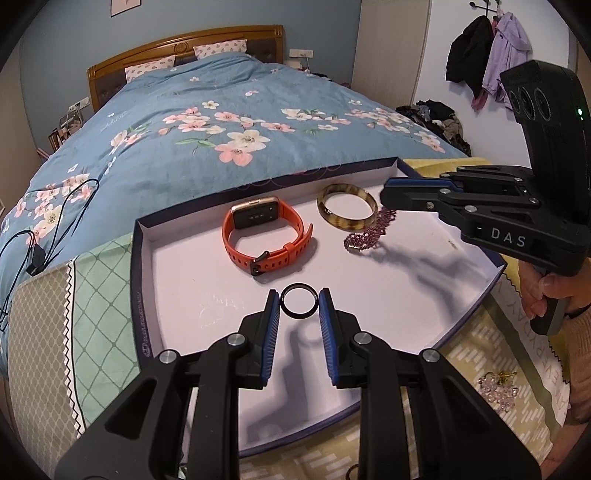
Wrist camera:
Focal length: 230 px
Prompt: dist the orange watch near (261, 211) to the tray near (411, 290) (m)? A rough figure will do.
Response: Roughly 0.14 m

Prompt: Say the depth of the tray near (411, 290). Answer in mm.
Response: Roughly 168 mm

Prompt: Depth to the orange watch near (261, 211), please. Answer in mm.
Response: Roughly 191 mm

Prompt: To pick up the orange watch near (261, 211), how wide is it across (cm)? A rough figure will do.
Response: Roughly 7 cm

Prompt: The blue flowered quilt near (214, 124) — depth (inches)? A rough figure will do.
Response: Roughly 19 in

